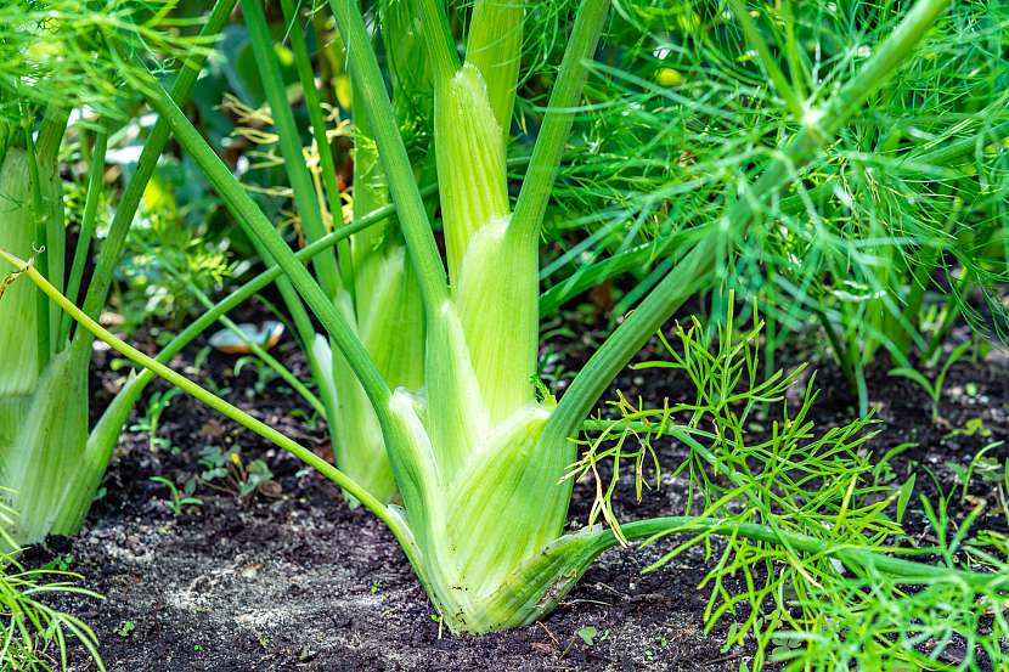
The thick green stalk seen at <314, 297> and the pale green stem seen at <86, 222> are 0.145 meters apart.
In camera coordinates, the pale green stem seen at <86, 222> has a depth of 0.785 meters.
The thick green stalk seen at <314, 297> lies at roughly 0.709 meters from the camera.
